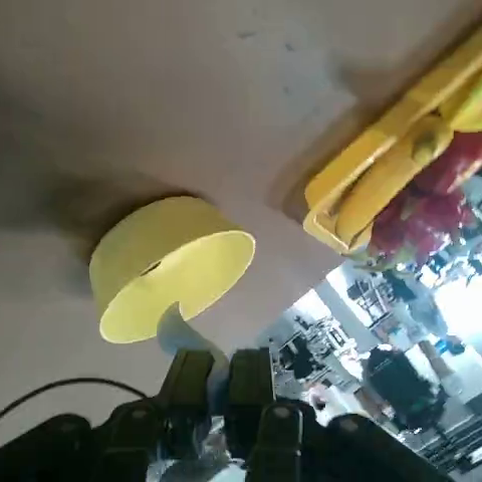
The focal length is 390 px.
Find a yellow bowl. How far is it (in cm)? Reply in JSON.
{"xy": [175, 266], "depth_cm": 31.9}
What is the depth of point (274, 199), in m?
0.351
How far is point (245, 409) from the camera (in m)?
0.111
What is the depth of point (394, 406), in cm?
207.2
